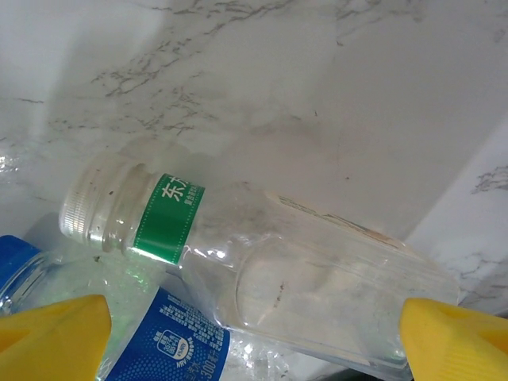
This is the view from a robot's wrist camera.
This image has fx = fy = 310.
Question: If I wanted my jaws lined up with the adjoining blue label @ 163,345, how far would I slide sideways, in millimetres? Roughly is fine.
Answer: 38 millimetres left

Question: How far does the arm still need to advance before the fingertips are even with the adjoining blue label @ 163,345, in millimetres? Roughly is fine.
Answer: 20 millimetres

